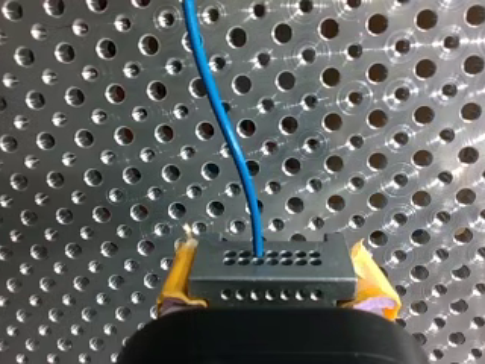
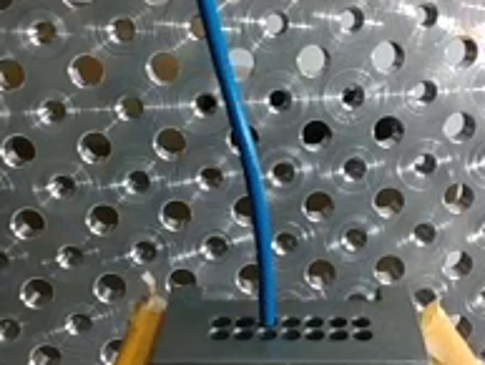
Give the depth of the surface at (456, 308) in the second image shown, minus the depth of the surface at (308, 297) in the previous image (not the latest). 4.7 inches.
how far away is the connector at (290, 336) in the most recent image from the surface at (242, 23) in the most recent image About 4.0 inches.
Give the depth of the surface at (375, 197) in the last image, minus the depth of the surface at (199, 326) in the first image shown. 5.4 inches.
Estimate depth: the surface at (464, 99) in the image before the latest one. About 7.8 inches.
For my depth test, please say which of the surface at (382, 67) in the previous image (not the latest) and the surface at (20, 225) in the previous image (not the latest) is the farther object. The surface at (20, 225) in the previous image (not the latest).
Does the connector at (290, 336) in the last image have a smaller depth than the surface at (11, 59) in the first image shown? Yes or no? Yes.
